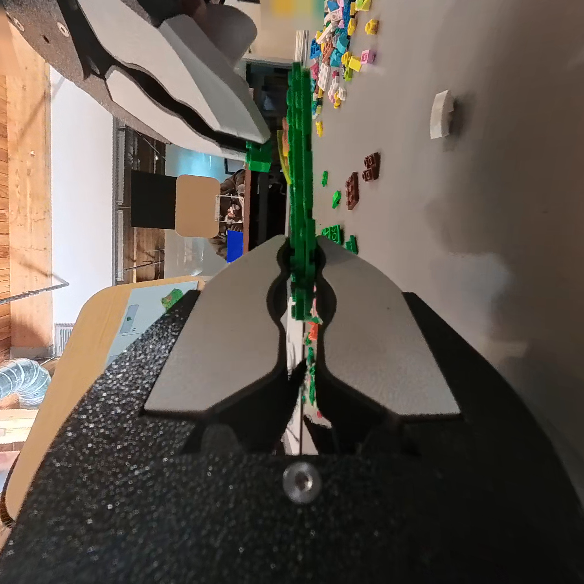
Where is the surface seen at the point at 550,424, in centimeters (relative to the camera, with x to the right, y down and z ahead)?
(6.5, 3.3, 8.2)

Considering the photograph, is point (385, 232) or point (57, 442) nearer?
point (57, 442)

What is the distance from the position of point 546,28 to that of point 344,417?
11.4 cm

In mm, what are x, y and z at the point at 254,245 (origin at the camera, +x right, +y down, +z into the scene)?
(-221, -286, 1860)

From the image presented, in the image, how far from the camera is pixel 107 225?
3.723 meters

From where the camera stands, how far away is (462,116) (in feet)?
0.366

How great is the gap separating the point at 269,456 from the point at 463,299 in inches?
3.57

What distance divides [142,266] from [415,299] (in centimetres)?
492.0

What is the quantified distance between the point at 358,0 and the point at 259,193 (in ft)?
5.258

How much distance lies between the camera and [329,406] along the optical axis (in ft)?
0.248

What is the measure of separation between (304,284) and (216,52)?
0.101m

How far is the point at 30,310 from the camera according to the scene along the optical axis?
12.098 feet

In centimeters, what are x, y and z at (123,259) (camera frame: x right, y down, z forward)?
(-210.1, -42.7, 396.5)

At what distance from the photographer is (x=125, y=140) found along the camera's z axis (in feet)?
11.976

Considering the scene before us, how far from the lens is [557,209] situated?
77 mm

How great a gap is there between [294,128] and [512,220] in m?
0.072

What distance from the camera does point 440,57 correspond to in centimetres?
12.4

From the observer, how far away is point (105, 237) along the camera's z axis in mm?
3740

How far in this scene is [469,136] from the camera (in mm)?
108

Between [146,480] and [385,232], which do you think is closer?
[146,480]
